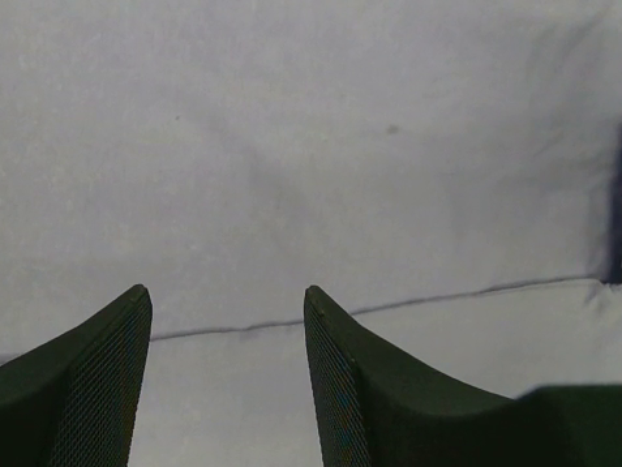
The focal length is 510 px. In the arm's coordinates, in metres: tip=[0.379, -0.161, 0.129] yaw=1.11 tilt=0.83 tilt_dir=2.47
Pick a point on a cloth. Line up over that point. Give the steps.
Cloth: at (226, 112)
Where the gripper would land: (183, 256)
Gap right in the picture ≈ 0.021 m
Gap up in the picture ≈ 0.072 m
Picture right, in the arm's axes = (cos(yaw), sin(yaw)) = (cos(1.11), sin(1.11)) = (0.445, 0.896)
Picture up, in the arm's axes = (-sin(yaw), cos(yaw)) = (-0.896, 0.445)
Move = gap right * picture right + gap up * picture up = 0.021 * (0.445, 0.896) + 0.072 * (-0.896, 0.445) = (-0.055, 0.051) m
Target = tip + move = (0.379, -0.161) + (-0.055, 0.051) = (0.324, -0.110) m
Length of the move = sqrt((-0.055)^2 + 0.051^2) = 0.075 m
Lined up already (within 0.02 m)? 0.075 >= 0.02, so no
